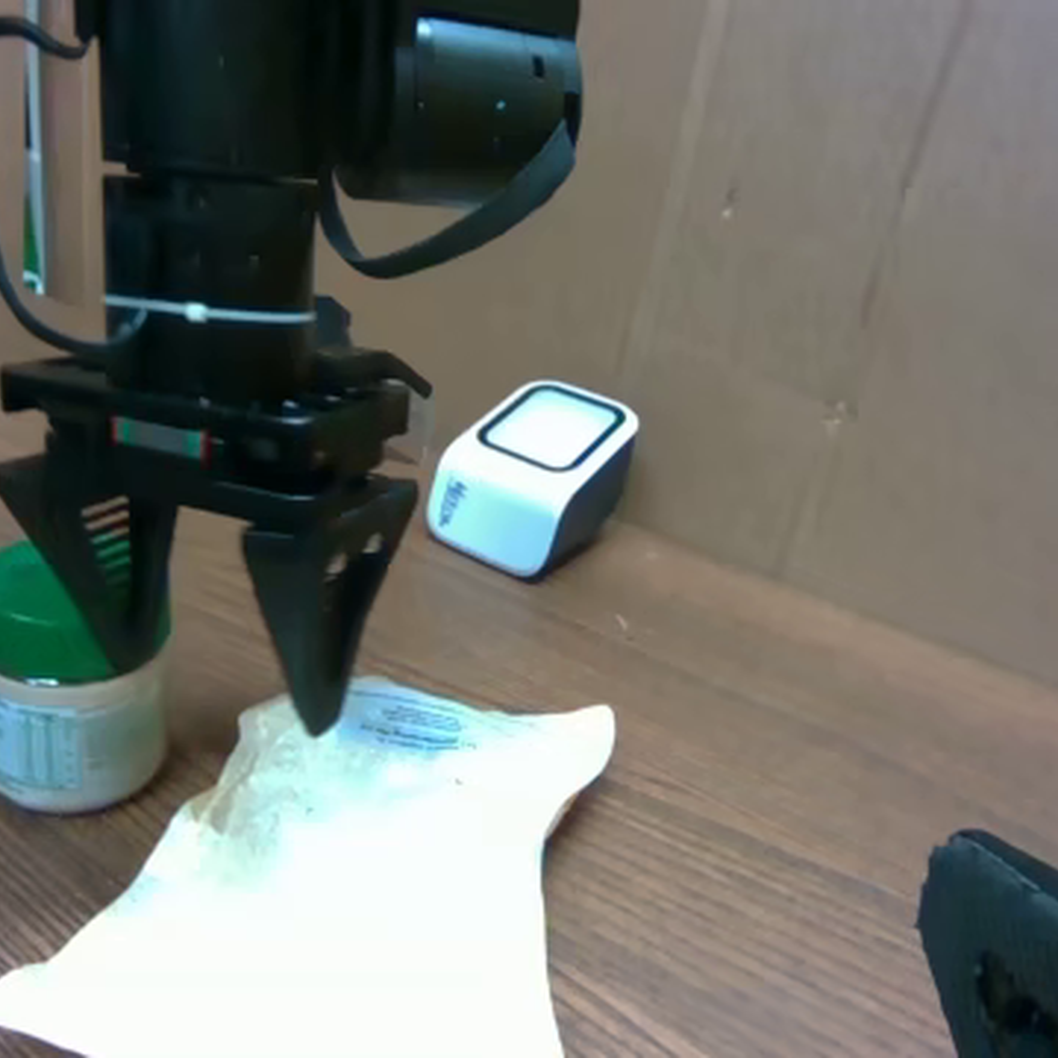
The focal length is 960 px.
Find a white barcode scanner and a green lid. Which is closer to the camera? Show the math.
White barcode scanner: pixel (536, 465), depth ≈ 57.5 cm
Green lid: pixel (33, 642), depth ≈ 31.1 cm
Depths: 31.1 < 57.5
Closer: green lid
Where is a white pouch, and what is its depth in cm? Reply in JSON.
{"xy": [321, 930], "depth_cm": 28.8}
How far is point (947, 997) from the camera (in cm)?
9.3
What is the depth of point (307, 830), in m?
0.322
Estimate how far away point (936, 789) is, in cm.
45.0
